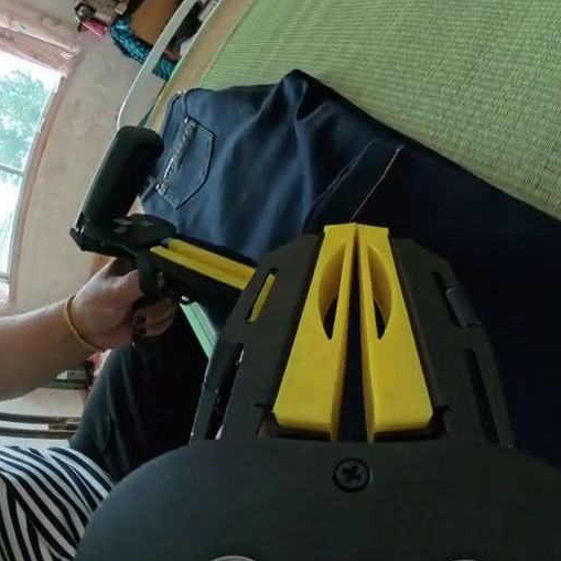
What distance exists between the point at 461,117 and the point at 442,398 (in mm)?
223

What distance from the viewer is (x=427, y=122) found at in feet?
0.69

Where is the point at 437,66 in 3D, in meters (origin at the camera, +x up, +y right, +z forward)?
(0.188, 0.131, 0.205)

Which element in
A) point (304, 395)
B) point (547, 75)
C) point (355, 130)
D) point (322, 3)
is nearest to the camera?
point (304, 395)

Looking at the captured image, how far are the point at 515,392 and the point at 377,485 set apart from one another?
0.493 feet

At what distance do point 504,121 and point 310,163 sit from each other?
0.565 ft

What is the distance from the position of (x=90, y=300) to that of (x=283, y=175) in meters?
0.22

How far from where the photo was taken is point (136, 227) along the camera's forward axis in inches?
9.52

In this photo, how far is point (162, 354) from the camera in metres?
0.41

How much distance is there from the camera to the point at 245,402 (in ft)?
0.23

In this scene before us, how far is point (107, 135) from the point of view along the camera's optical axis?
8.520ft

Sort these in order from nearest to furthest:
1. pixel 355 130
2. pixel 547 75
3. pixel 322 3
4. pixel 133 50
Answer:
pixel 547 75
pixel 355 130
pixel 322 3
pixel 133 50

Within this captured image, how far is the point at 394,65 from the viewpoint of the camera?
24.0 centimetres

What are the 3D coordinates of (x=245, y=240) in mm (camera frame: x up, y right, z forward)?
(43, -40, 344)

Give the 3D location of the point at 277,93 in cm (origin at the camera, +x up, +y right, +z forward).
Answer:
(22.1, -1.2, 32.9)

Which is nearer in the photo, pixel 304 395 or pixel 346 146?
pixel 304 395

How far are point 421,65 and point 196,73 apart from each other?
2.069 ft

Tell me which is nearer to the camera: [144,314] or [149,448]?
[144,314]

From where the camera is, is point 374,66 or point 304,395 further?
point 374,66

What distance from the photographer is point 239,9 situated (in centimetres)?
57.2

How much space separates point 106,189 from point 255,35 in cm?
46.1

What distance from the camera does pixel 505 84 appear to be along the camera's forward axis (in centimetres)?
15.9

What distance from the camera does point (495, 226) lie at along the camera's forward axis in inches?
5.88
